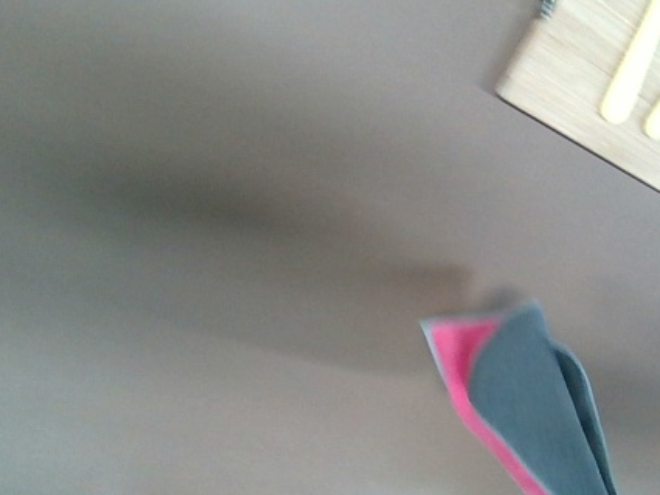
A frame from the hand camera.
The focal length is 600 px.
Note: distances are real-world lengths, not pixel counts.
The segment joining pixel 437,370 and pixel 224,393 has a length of 21.2 cm.
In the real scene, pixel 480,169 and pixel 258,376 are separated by 27.5 cm, point to point.
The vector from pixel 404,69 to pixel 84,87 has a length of 22.2 cm.
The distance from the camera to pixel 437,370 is 60.2 cm.
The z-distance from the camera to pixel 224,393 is 56.7 cm.
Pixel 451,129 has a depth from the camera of 48.4 cm.
